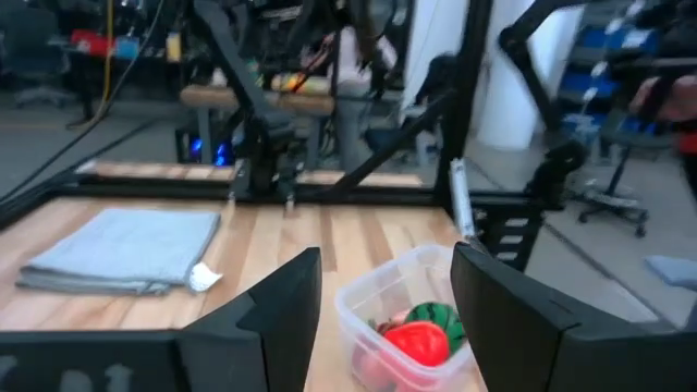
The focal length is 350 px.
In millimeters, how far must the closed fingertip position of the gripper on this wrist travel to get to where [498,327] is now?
40

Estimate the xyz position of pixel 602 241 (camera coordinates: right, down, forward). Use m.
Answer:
(1.931, 0.321, 2.689)

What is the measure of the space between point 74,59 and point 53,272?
13.446 feet

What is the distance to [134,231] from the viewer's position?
526 mm

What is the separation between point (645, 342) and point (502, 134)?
502.4 centimetres

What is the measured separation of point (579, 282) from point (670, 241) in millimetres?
1343

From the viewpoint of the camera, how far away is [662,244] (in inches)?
107.80

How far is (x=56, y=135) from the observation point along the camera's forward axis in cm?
321.9

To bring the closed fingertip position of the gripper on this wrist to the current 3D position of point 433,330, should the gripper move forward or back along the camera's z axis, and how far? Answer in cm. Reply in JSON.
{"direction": "forward", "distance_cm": 19.2}

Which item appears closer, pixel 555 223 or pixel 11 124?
pixel 555 223

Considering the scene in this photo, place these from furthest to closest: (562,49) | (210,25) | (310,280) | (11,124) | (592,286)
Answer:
(562,49)
(11,124)
(592,286)
(210,25)
(310,280)

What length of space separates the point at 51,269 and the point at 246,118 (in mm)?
345

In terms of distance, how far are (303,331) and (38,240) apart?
0.60m

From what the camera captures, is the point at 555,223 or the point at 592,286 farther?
the point at 555,223

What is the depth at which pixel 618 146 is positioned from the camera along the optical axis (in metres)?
3.50

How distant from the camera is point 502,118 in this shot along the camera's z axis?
452.7cm

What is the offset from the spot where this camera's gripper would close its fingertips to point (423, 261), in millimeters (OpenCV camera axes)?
(73, 54, 306)

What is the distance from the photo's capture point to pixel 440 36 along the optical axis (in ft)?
13.51

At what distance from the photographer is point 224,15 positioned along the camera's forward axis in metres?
0.59

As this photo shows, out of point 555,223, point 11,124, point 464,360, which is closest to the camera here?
point 464,360

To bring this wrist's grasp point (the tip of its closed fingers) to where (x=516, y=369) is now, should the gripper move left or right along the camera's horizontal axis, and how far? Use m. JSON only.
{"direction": "right", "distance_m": 0.023}

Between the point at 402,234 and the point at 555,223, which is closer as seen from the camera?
the point at 402,234

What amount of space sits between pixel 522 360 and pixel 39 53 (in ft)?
16.09

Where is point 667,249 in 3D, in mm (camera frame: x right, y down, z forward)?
(2390, 383, 2646)

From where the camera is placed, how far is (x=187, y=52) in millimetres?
3323

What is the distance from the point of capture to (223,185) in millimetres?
698

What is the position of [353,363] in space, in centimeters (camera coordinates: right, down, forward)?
(0.1, 15.8, 33.8)
